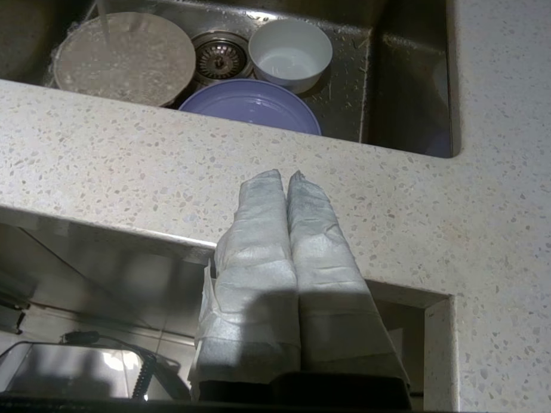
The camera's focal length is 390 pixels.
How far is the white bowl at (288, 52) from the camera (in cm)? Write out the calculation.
Real span: about 12.1 cm
Opposite edges: (251, 37), (325, 67)
Span in the image = sqrt((325 - 251)^2 + (67 - 37)^2) = 80 px
Depth = focal length * real span / span in the image = 390 * 12.1 / 80 = 59.0 cm
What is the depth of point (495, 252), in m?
0.236
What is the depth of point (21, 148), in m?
0.260
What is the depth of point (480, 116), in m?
0.284
